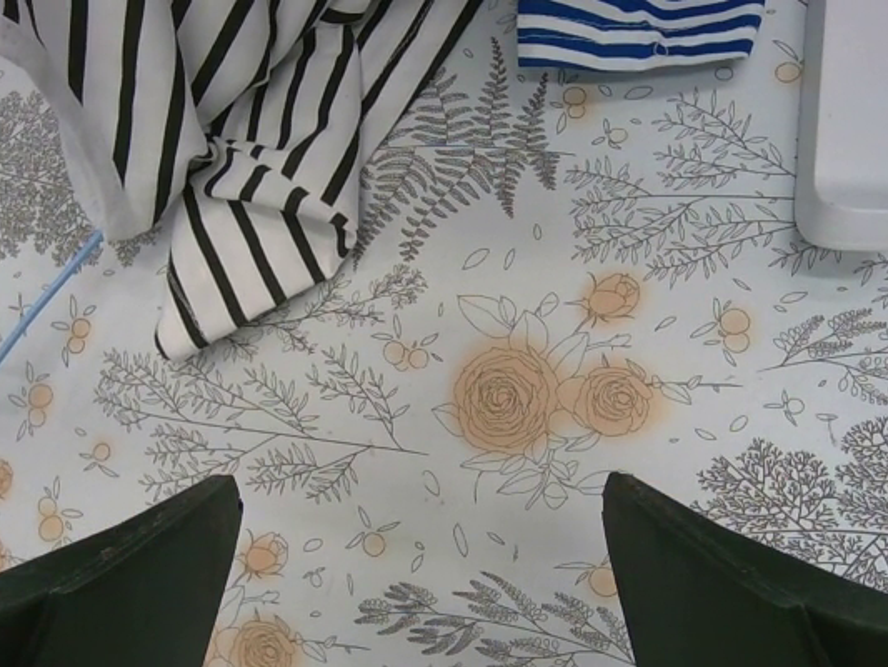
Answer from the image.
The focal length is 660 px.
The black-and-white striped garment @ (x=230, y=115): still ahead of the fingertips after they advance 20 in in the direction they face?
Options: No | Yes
No
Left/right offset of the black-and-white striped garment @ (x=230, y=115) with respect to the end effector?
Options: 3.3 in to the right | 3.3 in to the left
3.3 in to the left
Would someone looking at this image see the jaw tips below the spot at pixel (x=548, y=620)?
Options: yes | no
no
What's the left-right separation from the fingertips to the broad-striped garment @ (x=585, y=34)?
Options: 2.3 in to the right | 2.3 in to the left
2.3 in to the right
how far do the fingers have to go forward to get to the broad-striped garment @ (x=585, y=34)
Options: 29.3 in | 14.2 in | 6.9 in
6.9 in
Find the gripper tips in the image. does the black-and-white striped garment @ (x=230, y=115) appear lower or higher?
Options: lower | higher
higher
